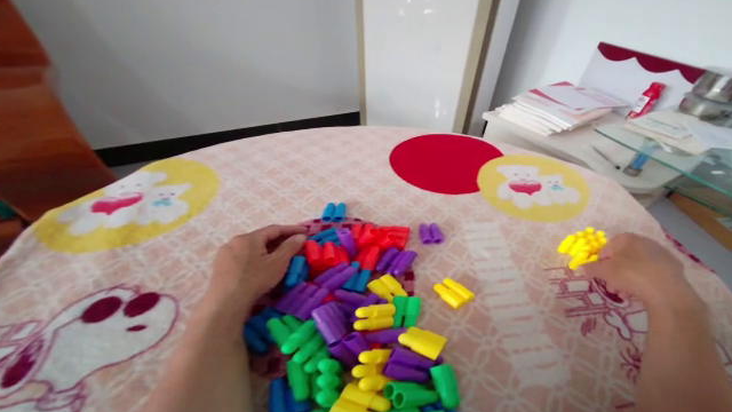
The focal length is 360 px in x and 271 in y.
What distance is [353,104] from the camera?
150.9 cm

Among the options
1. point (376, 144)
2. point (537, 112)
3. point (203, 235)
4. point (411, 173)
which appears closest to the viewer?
point (203, 235)

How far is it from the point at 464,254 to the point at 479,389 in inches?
7.69

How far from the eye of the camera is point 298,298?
0.389m

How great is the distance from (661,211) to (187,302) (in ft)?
3.961

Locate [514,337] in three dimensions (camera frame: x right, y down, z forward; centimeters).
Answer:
(15.4, 18.3, 35.5)

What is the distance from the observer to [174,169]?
632 mm

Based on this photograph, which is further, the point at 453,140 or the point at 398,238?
the point at 453,140

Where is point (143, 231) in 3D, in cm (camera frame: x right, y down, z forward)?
(-26.0, 4.0, 52.7)

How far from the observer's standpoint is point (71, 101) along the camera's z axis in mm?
1261

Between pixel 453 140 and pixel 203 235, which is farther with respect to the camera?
pixel 453 140

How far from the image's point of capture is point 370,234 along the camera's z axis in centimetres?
44.3

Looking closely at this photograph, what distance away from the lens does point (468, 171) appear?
608 millimetres

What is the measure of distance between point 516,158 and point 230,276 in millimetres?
521

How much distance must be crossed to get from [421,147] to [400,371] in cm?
49.7

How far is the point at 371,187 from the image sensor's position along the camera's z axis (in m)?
0.581

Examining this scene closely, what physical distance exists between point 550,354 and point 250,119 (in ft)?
4.731

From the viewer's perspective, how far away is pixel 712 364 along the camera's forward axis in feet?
0.707

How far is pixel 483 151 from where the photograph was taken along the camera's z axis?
26.13 inches

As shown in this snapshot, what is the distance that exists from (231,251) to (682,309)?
409 millimetres

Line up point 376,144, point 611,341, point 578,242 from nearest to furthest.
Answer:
point 611,341 < point 578,242 < point 376,144

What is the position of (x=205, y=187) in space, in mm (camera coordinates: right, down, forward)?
(-217, -36, 590)
